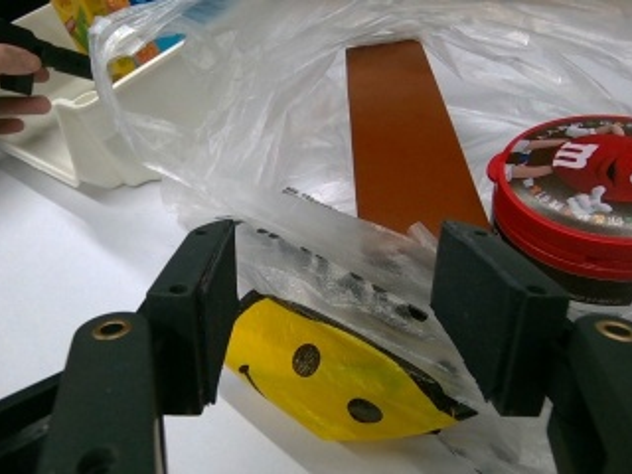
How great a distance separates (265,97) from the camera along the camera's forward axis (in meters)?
0.270

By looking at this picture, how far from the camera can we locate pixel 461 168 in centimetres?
18.3

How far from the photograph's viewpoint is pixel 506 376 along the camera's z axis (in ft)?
0.258

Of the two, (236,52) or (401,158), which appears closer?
(401,158)

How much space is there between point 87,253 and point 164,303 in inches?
9.69

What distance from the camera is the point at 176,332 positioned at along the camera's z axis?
73 mm

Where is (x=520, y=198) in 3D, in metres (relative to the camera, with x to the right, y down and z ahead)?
(0.062, -0.012, 0.132)

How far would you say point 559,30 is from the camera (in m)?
0.228

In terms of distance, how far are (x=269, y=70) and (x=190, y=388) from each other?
0.234 meters

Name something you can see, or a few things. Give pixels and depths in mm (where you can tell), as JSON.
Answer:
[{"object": "clear plastic bag", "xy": [277, 129]}, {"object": "yellow smiley-face packet", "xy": [330, 382], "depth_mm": 150}, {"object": "long brown box", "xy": [399, 129], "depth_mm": 209}, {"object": "round red tin", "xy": [619, 192], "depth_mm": 124}]

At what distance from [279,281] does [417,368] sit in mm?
59

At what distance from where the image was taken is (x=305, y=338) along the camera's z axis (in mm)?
157

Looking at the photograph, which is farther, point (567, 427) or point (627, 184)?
point (627, 184)

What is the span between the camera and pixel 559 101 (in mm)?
253

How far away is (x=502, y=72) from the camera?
0.864ft

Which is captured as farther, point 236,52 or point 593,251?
point 236,52

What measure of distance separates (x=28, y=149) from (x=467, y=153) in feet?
1.300

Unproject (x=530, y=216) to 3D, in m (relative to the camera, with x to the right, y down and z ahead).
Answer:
(0.063, -0.006, 0.128)
